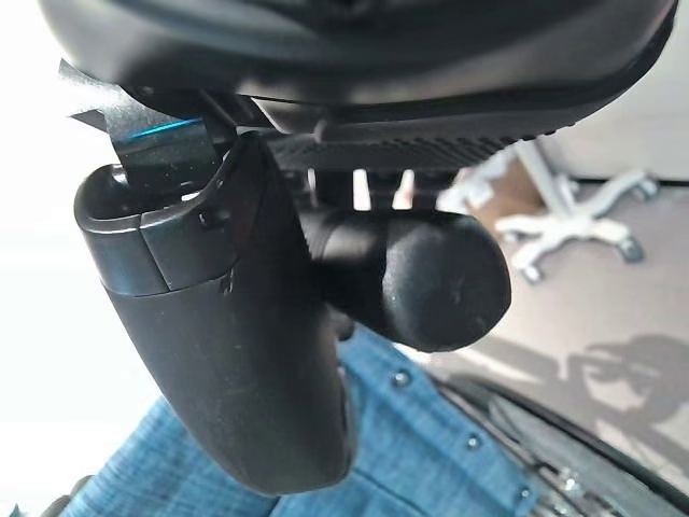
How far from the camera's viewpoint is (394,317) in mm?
69

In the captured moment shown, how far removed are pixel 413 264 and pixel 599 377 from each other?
3.166ft

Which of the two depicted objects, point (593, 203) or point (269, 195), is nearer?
point (269, 195)

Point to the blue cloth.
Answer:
(410, 464)

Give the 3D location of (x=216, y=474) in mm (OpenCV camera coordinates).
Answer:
(-81, 130, 206)

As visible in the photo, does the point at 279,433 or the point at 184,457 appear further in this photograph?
the point at 184,457

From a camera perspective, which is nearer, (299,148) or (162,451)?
(299,148)

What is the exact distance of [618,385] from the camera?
74.4 cm

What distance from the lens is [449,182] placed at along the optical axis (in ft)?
0.337

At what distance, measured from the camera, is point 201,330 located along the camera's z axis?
0.197ft

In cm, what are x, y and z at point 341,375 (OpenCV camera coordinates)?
(-0.1, 2.9, 8.8)

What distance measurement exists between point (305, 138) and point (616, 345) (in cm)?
101.7

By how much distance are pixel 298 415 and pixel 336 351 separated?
0.018 m

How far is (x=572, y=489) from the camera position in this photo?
320 mm

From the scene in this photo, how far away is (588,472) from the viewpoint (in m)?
0.301

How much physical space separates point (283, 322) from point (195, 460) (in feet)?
0.619

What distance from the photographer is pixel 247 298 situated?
0.061 meters

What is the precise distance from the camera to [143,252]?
52mm
